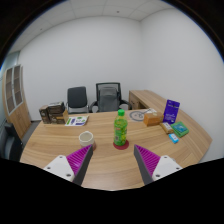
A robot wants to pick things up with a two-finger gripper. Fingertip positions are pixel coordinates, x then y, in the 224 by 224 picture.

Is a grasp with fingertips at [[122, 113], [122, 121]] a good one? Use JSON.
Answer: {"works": true}

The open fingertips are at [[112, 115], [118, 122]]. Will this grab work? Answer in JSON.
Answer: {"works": false, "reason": "slips"}

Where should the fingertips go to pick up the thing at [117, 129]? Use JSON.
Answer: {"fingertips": [[111, 116], [129, 118]]}

